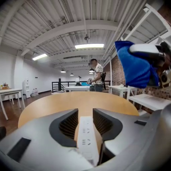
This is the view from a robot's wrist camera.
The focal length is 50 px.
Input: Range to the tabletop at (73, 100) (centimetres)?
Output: 54.0 centimetres
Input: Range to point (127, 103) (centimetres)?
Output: 38.9 centimetres
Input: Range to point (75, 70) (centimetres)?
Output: 453.1 centimetres
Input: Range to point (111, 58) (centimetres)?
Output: 279.2 centimetres
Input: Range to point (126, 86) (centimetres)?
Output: 118.3 centimetres
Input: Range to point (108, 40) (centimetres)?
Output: 176.7 centimetres
